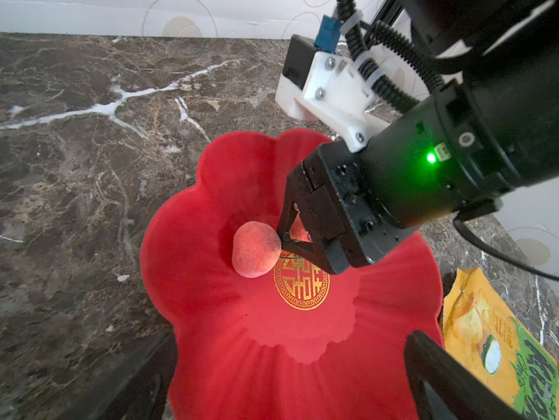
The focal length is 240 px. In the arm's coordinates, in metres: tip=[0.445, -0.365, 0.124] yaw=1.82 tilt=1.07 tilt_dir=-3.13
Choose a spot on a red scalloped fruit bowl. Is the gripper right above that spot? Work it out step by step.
Red scalloped fruit bowl: pixel (291, 340)
Where the gripper would land: (239, 352)
Error right in the image: about 0.047 m
Error up in the image: about 0.009 m
Image right, in the arm's axes = (cos(yaw), sin(yaw)) = (cos(1.82), sin(1.82)) = (-0.247, 0.969)
Image up, in the arm's axes = (-sin(yaw), cos(yaw)) = (-0.969, -0.247)
Move = error right * image right + error up * image up = 0.047 * (-0.247, 0.969) + 0.009 * (-0.969, -0.247) = (-0.020, 0.043) m
Target = tip + move = (0.445, -0.365) + (-0.020, 0.043) = (0.425, -0.322) m
Distance to move = sqrt((-0.020)^2 + 0.043^2) = 0.047 m
Lined up (within 0.02 m)? 0.047 >= 0.02, so no
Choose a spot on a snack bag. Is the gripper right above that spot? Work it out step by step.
Snack bag: pixel (489, 343)
Where the gripper would land: (239, 352)
Error right in the image: about 0.277 m
Error up in the image: about 0.011 m
Image right, in the arm's axes = (cos(yaw), sin(yaw)) = (cos(1.82), sin(1.82)) = (-0.247, 0.969)
Image up, in the arm's axes = (-sin(yaw), cos(yaw)) = (-0.969, -0.247)
Move = error right * image right + error up * image up = 0.277 * (-0.247, 0.969) + 0.011 * (-0.969, -0.247) = (-0.079, 0.266) m
Target = tip + move = (0.445, -0.365) + (-0.079, 0.266) = (0.366, -0.099) m
Distance to move = sqrt((-0.079)^2 + 0.266^2) = 0.277 m
Lined up (within 0.02 m)? 0.277 >= 0.02, so no
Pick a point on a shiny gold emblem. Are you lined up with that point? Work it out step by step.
Shiny gold emblem: pixel (301, 280)
Where the gripper would land: (239, 352)
Error right in the image: about 0.056 m
Error up in the image: about 0.056 m
Image right, in the arm's axes = (cos(yaw), sin(yaw)) = (cos(1.82), sin(1.82)) = (-0.247, 0.969)
Image up, in the arm's axes = (-sin(yaw), cos(yaw)) = (-0.969, -0.247)
Move = error right * image right + error up * image up = 0.056 * (-0.247, 0.969) + 0.056 * (-0.969, -0.247) = (-0.068, 0.040) m
Target = tip + move = (0.445, -0.365) + (-0.068, 0.040) = (0.377, -0.325) m
Distance to move = sqrt((-0.068)^2 + 0.040^2) = 0.079 m
Lined up (within 0.02 m)? 0.079 >= 0.02, so no
